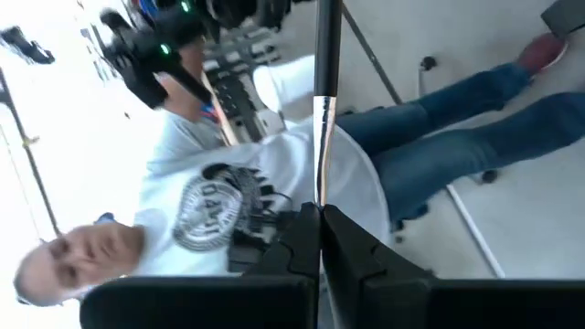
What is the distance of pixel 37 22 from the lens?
139.61 inches

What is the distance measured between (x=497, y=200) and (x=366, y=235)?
68.25 inches

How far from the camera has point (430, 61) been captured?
4.673 feet

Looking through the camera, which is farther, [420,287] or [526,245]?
[526,245]

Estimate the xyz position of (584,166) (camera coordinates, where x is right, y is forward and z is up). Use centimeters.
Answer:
(108.1, 108.7, -0.4)

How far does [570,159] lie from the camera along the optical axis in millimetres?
1117

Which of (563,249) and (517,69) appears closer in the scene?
(517,69)

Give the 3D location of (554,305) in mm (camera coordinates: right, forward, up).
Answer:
(31, 35, -17)

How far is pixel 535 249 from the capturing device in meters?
1.404

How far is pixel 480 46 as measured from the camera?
1.201 metres

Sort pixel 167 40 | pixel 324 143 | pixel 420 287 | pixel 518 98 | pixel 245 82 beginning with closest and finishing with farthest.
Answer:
1. pixel 420 287
2. pixel 324 143
3. pixel 167 40
4. pixel 518 98
5. pixel 245 82

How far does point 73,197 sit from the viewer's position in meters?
2.116

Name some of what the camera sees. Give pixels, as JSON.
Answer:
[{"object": "pale printed shirt", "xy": [211, 210]}, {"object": "thin dark paintbrush", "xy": [325, 64]}, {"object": "metal ferrule", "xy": [322, 119]}]

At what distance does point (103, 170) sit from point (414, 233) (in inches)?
95.82

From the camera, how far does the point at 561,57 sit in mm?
995

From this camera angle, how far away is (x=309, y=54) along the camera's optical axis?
8.639ft

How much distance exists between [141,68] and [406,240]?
95.46 inches
